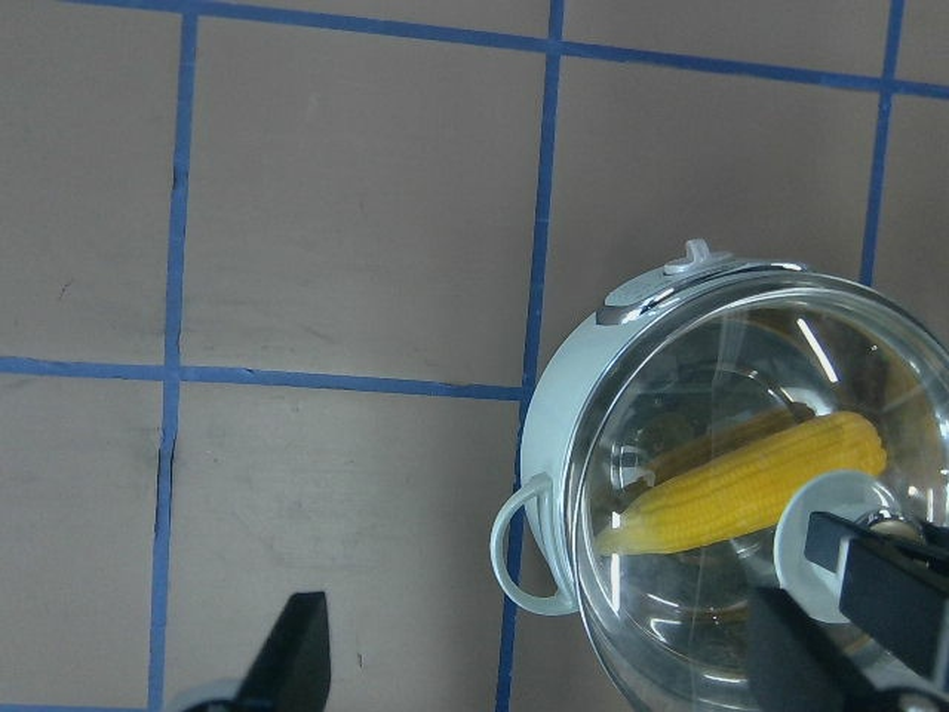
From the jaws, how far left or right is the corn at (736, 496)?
Roughly 13.7 cm right.

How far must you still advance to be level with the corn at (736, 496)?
Close to 23.4 cm.

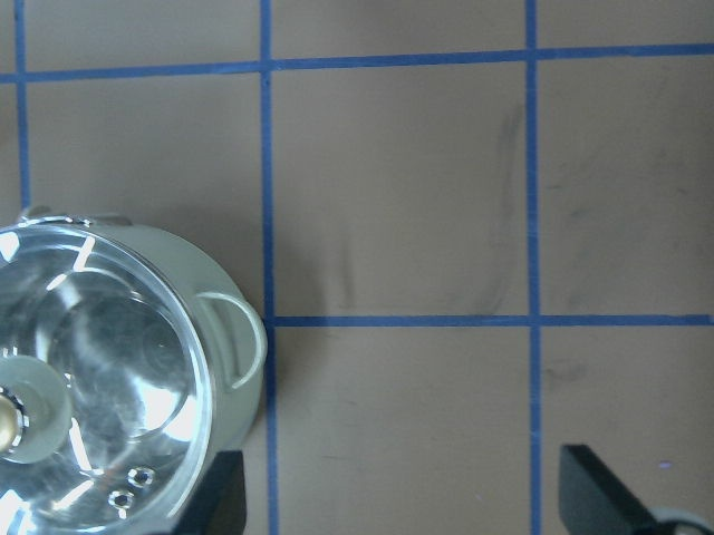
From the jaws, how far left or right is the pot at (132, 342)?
Roughly 21.5 cm left.

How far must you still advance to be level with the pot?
Close to 29.7 cm.

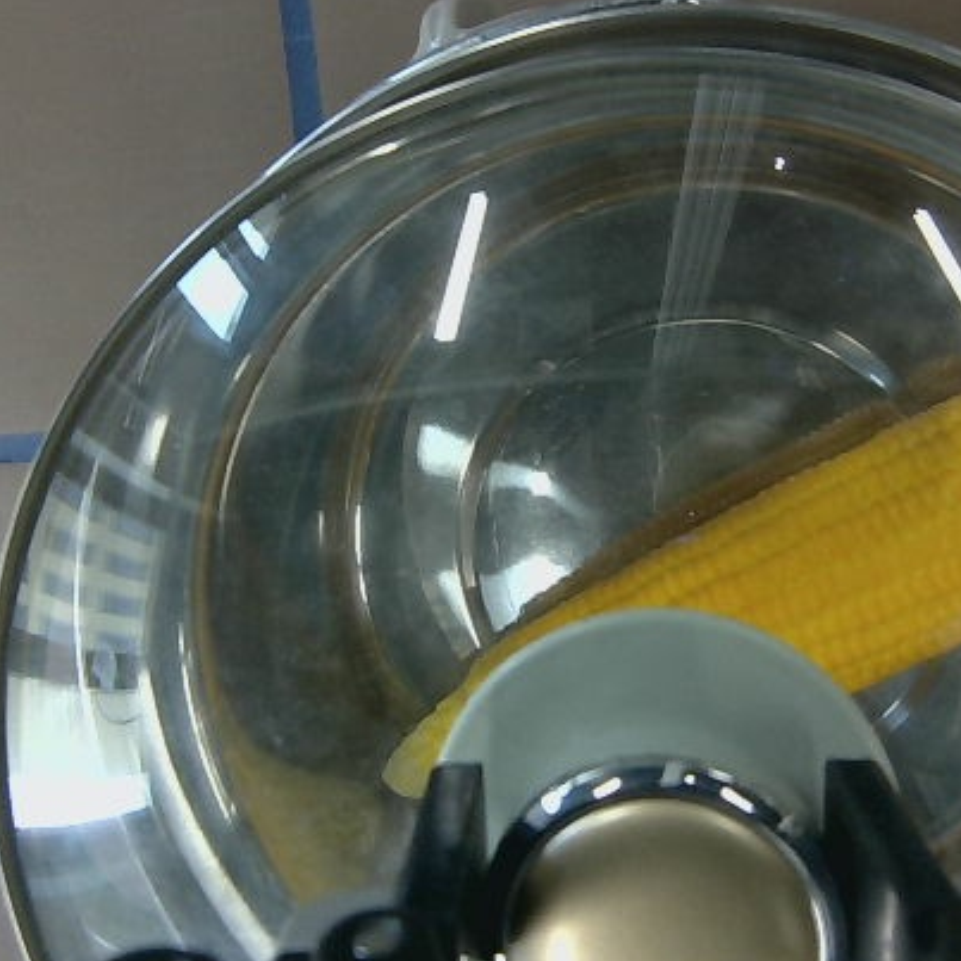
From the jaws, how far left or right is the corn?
Roughly 5.8 cm right.

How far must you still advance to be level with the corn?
Close to 6.9 cm.

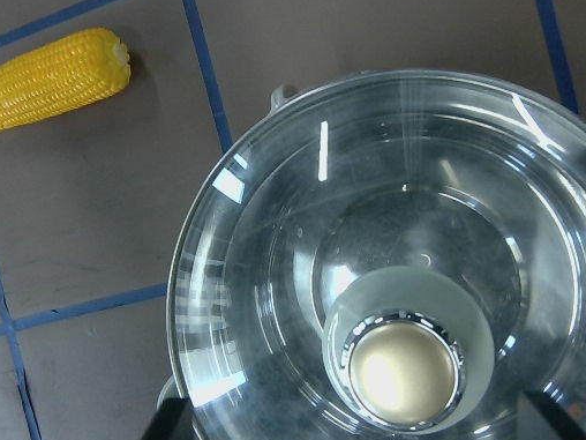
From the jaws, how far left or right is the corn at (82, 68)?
Roughly 17.8 cm left.

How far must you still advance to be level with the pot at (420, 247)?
Close to 18.0 cm.

